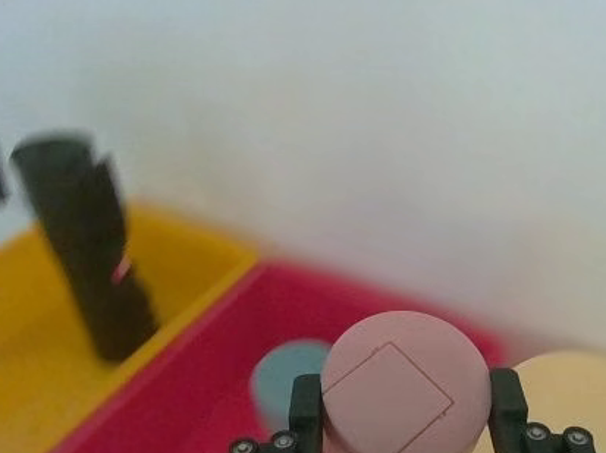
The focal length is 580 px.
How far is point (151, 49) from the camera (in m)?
0.42
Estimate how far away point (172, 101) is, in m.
0.44
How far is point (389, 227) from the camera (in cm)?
39.6
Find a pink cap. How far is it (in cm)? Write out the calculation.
Position in the image: (396, 403)
Edges: (324, 407), (491, 400)
Apparent size = √((491 - 324)² + (407 - 400)²) = 167 px
Real size ≈ 4.8 cm
Depth = focal length · real size / apparent size = 580 · 4.8 / 167 = 16.7 cm
